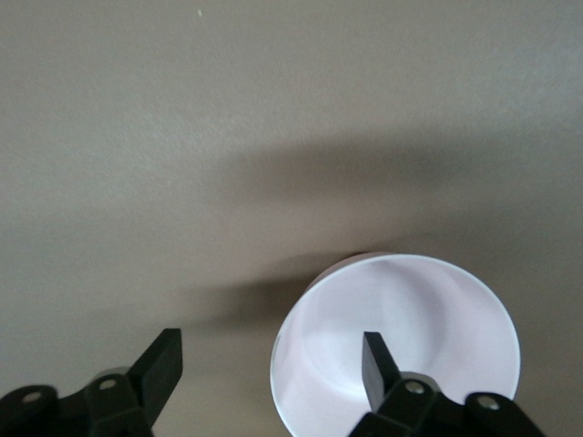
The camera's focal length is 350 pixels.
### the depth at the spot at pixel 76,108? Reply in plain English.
The distance between the lens and the spot at pixel 76,108 is 18.9 centimeters.

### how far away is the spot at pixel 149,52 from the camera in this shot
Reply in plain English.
From where the picture was taken, the spot at pixel 149,52 is about 18.4 centimeters away.

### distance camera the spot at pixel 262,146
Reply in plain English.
The distance between the lens and the spot at pixel 262,146 is 19.3 centimeters.

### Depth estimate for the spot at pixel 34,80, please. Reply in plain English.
The distance from the camera to the spot at pixel 34,80 comes out to 18.6 centimeters.

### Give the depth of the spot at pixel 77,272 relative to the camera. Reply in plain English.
The image puts the spot at pixel 77,272 at a depth of 20.6 centimeters.

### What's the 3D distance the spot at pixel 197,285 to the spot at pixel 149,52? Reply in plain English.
The spot at pixel 149,52 lies at a distance from the spot at pixel 197,285 of about 13.0 centimeters.

